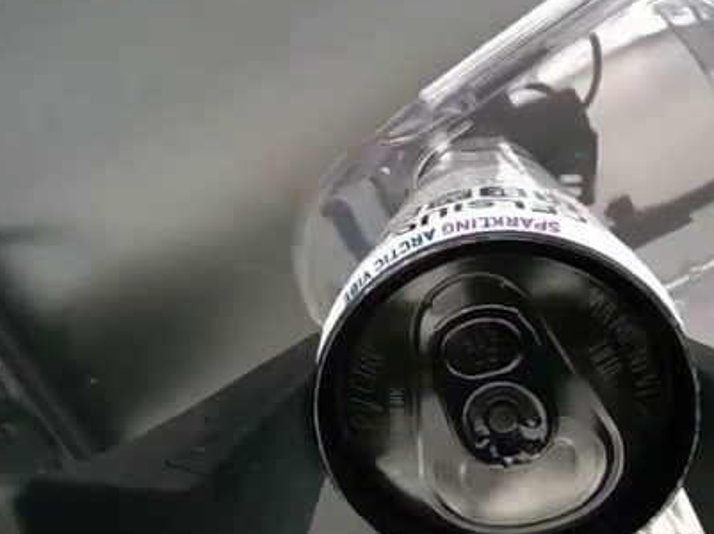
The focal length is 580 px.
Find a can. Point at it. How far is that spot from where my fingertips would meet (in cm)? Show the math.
Where the fingertips would meet: at (491, 359), depth ≈ 11.0 cm
Can: at (506, 387), depth ≈ 8.2 cm
Forward = object depth - fingertip depth = 8.2 - 11.0 = -2.8 cm
Right of the fingertips ≈ 0.0 cm
Down from the fingertips ≈ -0.1 cm
Total distance = √(forward² + right² + down²) = √((-2.8)² + 0.0² + (-0.1)²) = 2.8 cm
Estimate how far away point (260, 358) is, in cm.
26.0
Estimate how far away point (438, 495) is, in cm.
8.8
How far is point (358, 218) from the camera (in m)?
0.24
